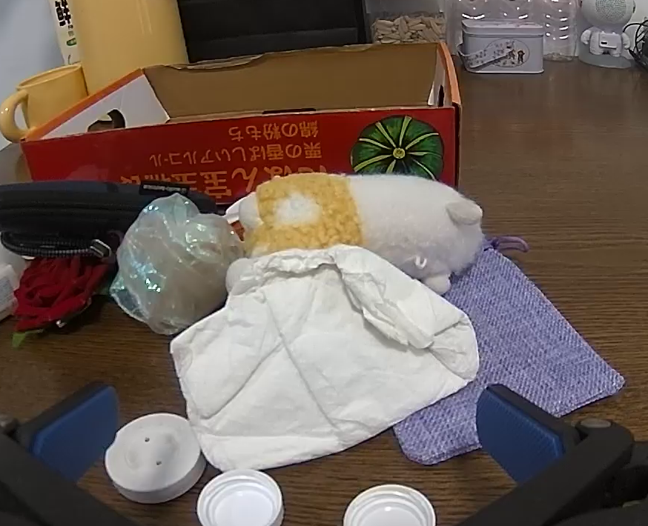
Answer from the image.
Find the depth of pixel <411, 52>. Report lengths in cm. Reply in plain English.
The z-distance from the camera to pixel <411, 52> is 51.6 centimetres.

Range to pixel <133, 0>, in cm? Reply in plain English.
Pixel <133, 0> is at a depth of 57.8 centimetres.

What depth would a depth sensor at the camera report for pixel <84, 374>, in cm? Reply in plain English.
Pixel <84, 374> has a depth from the camera of 25.6 centimetres.

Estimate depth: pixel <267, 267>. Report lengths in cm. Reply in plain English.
The camera sees pixel <267, 267> at a depth of 21.2 centimetres.

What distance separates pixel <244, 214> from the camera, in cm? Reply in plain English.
The estimated depth of pixel <244, 214> from the camera is 26.8 centimetres.

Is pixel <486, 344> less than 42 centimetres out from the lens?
yes

